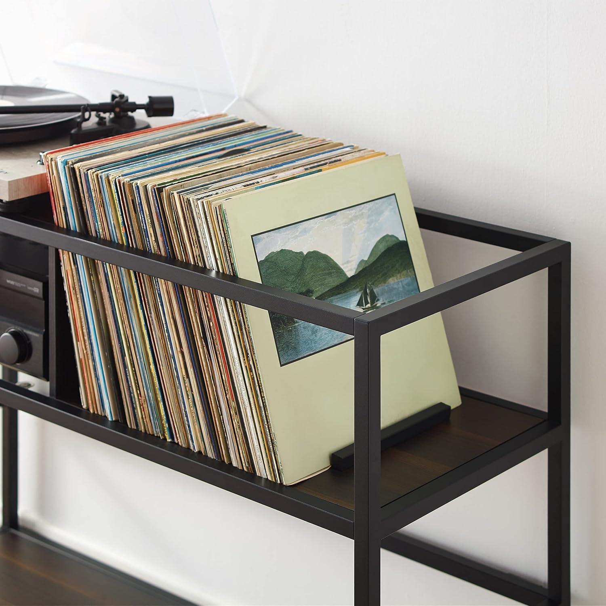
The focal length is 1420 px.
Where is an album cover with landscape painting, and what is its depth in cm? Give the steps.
Location: (340, 270)
Endpoints: (328, 463), (330, 170)
Size in pixels = √((330 − 328)² + (463 − 170)²) = 293 px
Actual size ≈ 31.8 cm
Distance = focal length × actual size / size in pixels = 1420 × 31.8 / 293 = 154.1 cm
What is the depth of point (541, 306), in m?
1.642
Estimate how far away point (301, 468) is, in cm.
150.0
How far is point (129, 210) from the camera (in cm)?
152.8
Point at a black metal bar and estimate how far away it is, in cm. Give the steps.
Location: (465, 287)
Endpoints: (373, 323), (567, 245)
Size in pixels = √((567 − 373)² + (323 − 245)²) = 209 px
Actual size ≈ 21.1 cm
Distance = focal length × actual size / size in pixels = 1420 × 21.1 / 209 = 143.4 cm
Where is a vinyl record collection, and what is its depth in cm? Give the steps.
Location: (253, 238)
Endpoints: (44, 160), (456, 402)
Size in pixels = √((456 − 44)² + (402 − 160)²) = 478 px
Actual size ≈ 52.1 cm
Distance = focal length × actual size / size in pixels = 1420 × 52.1 / 478 = 154.8 cm
